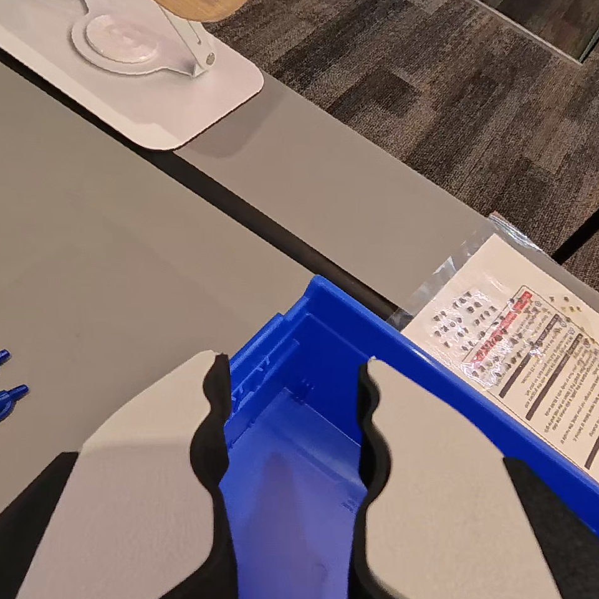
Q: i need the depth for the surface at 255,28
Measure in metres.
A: I'd estimate 1.967 metres.
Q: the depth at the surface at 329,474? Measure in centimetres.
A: It's 31.5 centimetres away.
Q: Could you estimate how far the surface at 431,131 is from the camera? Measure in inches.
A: The camera is 74.0 inches from the surface at 431,131.
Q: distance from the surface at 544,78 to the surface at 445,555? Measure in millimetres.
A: approx 2594 millimetres
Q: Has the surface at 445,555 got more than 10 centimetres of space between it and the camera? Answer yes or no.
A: No.
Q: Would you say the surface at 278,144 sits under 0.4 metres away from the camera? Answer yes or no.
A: No.
